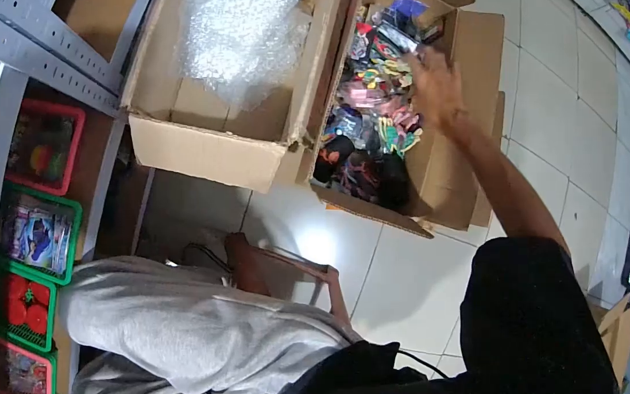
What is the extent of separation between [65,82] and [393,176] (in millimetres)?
504

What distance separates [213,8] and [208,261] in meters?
0.652

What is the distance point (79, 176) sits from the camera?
0.445 meters

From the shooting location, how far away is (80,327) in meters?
0.385

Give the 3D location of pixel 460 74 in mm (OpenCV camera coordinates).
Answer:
(239, -200, 518)

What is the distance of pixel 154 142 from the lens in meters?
0.420

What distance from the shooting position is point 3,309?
39.8cm

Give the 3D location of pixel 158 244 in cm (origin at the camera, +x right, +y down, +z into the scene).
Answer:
(-41.2, 12.1, 86.5)

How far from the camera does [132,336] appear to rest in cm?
39.5

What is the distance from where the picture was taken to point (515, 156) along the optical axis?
3.769 feet

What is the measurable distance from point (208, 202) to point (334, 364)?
0.626m

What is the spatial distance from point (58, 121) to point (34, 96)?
7.0cm

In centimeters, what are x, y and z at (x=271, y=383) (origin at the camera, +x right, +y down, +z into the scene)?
(-4.9, 23.2, 39.6)

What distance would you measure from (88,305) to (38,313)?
166 millimetres

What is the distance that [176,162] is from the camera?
45.0 cm

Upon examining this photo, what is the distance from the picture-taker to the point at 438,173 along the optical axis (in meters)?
0.537

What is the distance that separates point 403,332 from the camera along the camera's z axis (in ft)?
3.406
